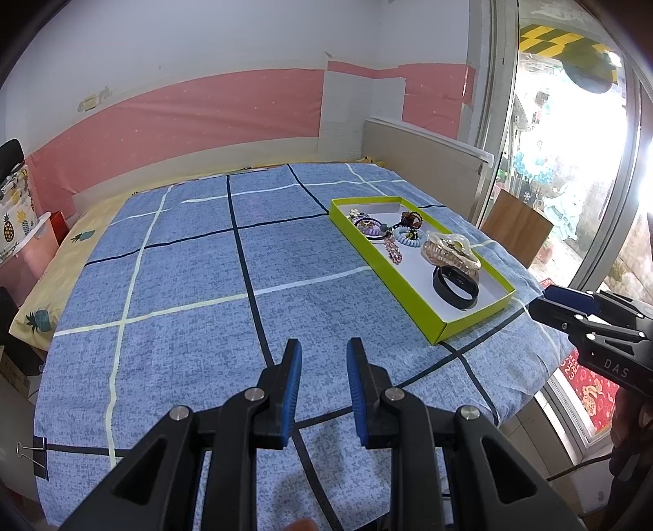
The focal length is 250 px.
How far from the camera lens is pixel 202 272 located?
0.951 feet

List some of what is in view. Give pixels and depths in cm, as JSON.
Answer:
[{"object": "blue checked bedspread", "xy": [196, 286], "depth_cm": 27.0}, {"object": "lime-green tray", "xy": [469, 324], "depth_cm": 23.2}, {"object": "black wristband", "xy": [454, 287], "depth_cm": 29.3}]

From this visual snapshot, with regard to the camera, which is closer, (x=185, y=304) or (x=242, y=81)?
(x=185, y=304)

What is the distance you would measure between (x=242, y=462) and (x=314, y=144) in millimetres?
1649

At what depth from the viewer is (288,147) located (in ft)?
4.551

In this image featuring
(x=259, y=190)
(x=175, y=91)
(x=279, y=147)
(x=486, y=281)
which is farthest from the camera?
(x=279, y=147)

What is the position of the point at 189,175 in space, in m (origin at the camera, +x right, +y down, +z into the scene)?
(-0.803, -0.638, 1.265)

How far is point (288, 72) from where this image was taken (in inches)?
42.16

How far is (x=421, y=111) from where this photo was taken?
990 mm

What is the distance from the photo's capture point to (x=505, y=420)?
16.1 centimetres

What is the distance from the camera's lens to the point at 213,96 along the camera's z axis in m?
1.026

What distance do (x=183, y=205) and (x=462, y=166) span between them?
98.2cm

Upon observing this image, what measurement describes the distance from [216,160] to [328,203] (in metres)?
1.184

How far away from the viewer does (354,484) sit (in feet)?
0.410

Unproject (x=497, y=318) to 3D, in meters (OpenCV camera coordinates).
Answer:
(0.212, 0.046, 0.248)

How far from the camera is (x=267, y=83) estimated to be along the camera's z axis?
1.080 metres

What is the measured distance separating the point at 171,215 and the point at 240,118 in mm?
1133

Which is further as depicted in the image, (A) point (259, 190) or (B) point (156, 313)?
(A) point (259, 190)
